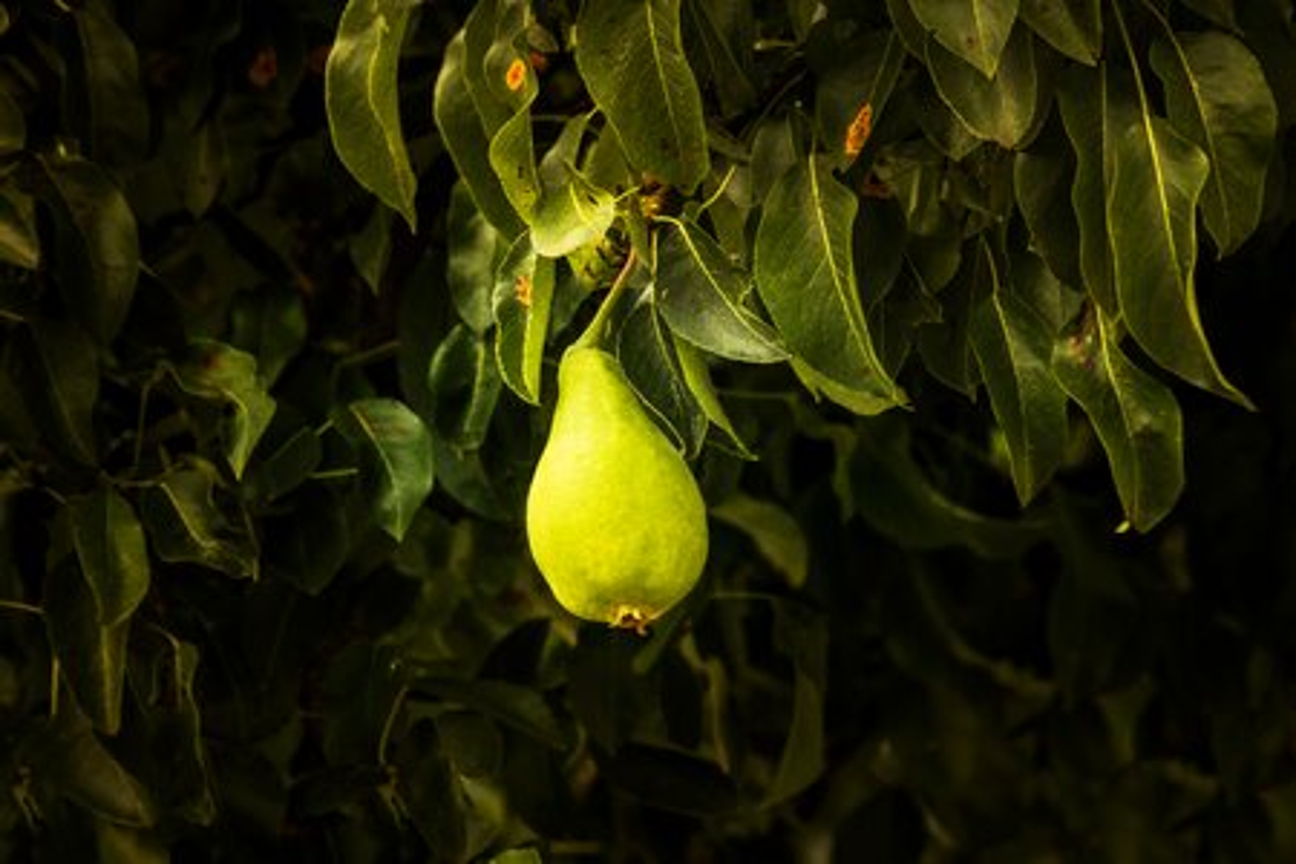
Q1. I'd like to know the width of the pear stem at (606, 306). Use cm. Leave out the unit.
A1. 0.3

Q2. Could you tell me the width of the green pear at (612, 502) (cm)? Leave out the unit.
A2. 5.0

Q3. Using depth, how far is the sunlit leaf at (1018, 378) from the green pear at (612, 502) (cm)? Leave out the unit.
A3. 18.0

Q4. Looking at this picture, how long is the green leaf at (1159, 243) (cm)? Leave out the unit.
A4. 11.2

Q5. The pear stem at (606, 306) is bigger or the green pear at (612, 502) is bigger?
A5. green pear

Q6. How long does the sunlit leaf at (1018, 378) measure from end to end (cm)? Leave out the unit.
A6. 8.2

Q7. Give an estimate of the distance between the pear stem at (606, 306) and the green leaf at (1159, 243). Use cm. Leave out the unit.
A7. 17.2

